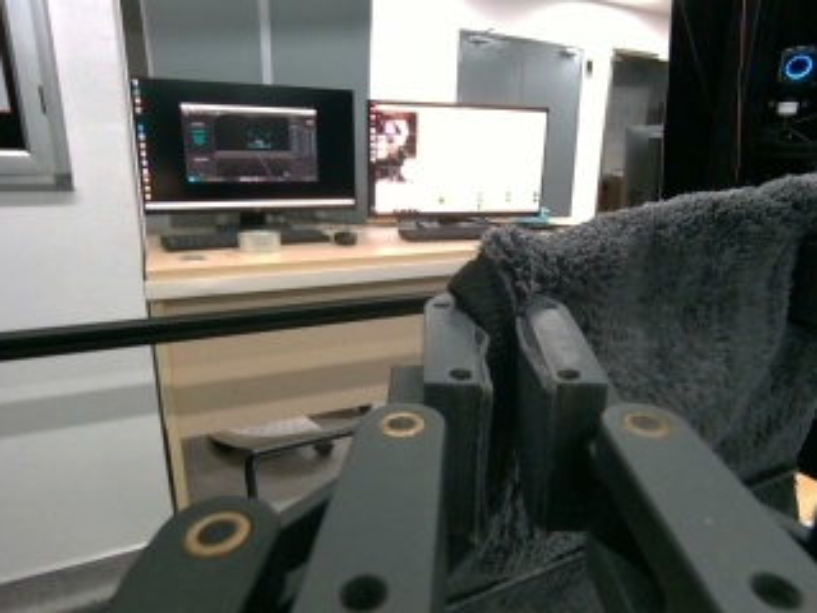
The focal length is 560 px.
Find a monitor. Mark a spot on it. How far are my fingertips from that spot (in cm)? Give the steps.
Where the fingertips would meet: at (482, 343), depth: about 11.4 cm
Monitor: at (455, 167), depth: about 182.0 cm
Forward = object depth - fingertip depth = 182.0 - 11.4 = 170.6 cm
Right of the fingertips: about 5.9 cm
Down from the fingertips: about -46.6 cm
Total distance = sqrt(forward^2 + right^2 + down^2) = sqrt(170.6^2 + 5.9^2 + (-46.6)^2) = 176.9 cm
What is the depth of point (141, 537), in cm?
130.3
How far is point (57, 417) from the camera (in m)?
1.156
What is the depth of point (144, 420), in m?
1.239
